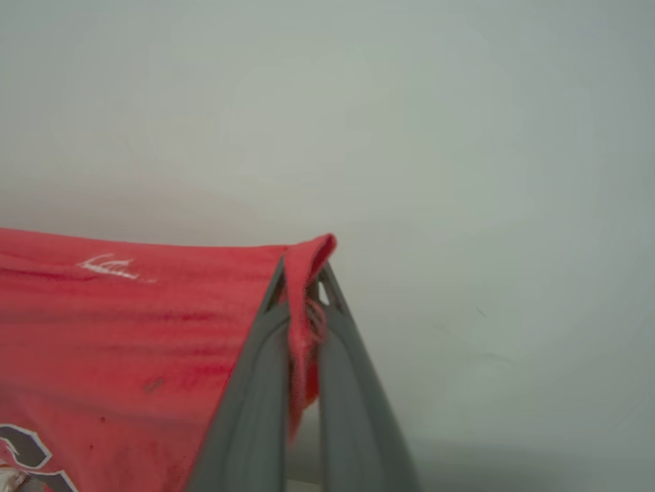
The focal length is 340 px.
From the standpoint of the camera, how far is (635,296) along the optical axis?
0.858 feet

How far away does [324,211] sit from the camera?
23.8 cm

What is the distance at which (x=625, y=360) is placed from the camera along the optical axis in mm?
297

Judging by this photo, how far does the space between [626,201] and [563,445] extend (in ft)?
0.958

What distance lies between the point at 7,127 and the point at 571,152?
1.232 feet

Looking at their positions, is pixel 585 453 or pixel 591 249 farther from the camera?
pixel 585 453

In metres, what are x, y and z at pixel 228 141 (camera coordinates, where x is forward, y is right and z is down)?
(0.213, -0.065, -0.069)

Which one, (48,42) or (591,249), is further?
(591,249)

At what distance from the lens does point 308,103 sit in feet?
0.659

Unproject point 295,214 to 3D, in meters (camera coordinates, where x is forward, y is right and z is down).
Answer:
(0.240, -0.024, -0.023)

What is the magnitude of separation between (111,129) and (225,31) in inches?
4.01

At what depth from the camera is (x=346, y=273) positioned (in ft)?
0.869

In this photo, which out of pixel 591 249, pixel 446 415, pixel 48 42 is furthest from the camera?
pixel 446 415

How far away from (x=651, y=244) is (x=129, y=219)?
379mm

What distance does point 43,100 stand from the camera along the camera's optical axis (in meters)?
0.201

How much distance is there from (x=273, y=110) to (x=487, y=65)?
12.4cm

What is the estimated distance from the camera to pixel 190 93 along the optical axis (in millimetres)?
199

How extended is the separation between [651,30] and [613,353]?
0.246m

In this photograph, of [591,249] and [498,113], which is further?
[591,249]

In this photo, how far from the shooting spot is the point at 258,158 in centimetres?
21.9

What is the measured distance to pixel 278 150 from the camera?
0.709ft

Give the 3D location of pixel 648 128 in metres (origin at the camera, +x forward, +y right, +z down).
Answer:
(0.201, 0.189, -0.069)

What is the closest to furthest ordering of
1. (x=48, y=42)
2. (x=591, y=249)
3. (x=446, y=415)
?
(x=48, y=42) < (x=591, y=249) < (x=446, y=415)
